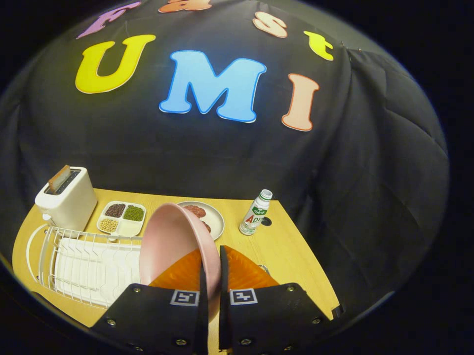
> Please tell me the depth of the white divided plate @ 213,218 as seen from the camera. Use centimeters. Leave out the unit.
56.1
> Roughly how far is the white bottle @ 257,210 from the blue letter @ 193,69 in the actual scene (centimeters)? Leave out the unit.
56.8
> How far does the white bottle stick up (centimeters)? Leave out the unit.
18.9
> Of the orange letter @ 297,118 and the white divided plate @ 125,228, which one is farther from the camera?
orange letter
